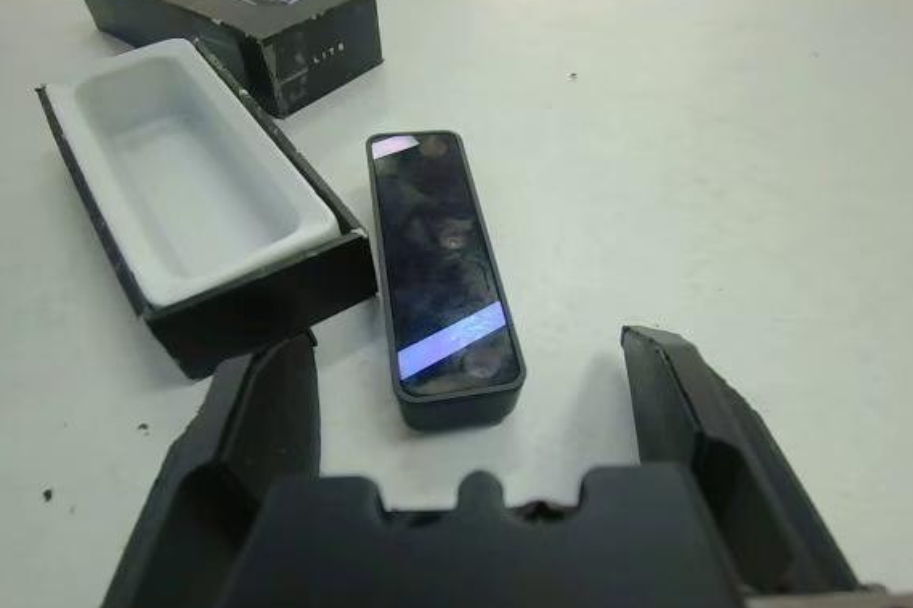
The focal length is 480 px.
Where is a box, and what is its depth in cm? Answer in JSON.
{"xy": [235, 284], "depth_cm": 11.7}
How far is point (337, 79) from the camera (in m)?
0.209
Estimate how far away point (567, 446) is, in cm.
12.7
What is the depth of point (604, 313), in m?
0.152
